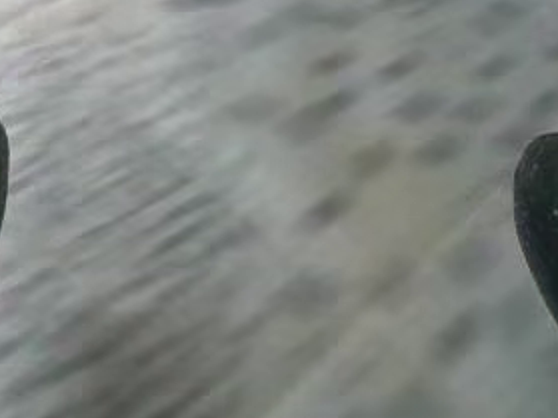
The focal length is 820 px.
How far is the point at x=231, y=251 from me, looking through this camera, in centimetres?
14.3 centimetres
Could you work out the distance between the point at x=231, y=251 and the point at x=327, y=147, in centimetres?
3.1 centimetres
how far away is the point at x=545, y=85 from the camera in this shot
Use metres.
0.180 metres
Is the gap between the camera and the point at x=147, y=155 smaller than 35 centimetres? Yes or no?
yes
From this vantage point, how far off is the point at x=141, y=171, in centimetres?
15.0 centimetres
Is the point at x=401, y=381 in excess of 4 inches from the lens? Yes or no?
yes
